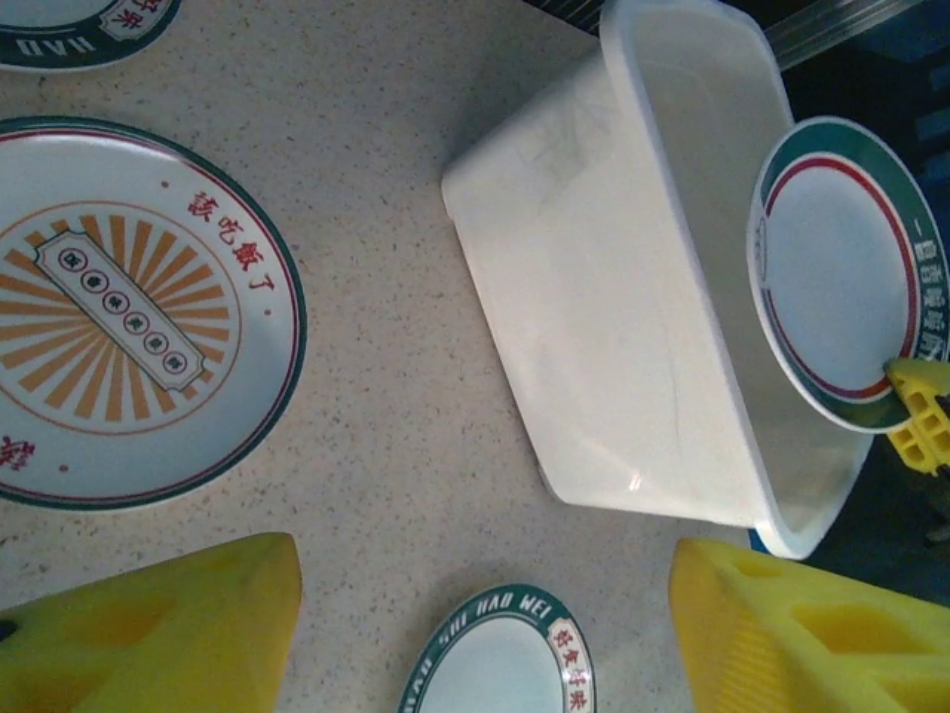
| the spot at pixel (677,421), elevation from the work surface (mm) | 140 |
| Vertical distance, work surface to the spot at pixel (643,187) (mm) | 166 |
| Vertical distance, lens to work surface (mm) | 314 |
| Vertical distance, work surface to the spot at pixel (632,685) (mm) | 0 |
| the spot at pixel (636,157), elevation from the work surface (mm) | 168 |
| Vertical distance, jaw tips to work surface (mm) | 240 |
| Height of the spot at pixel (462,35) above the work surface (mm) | 0 |
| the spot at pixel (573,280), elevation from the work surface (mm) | 99 |
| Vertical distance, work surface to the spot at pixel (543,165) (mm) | 104 |
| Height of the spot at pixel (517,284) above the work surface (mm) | 50 |
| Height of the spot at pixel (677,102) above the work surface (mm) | 112 |
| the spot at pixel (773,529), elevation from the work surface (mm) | 177 |
